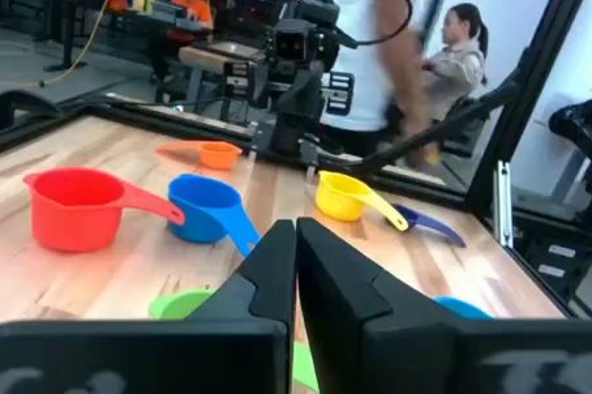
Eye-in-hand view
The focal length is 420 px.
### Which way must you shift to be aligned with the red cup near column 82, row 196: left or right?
left

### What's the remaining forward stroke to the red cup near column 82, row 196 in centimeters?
29.4

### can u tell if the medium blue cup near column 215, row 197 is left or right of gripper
left

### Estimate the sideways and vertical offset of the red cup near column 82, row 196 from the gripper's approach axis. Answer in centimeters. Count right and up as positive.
[-18.7, -12.2]

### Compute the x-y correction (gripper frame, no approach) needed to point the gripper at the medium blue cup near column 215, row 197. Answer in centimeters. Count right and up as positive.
[-5.8, -14.9]

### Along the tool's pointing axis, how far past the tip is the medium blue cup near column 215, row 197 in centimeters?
35.3

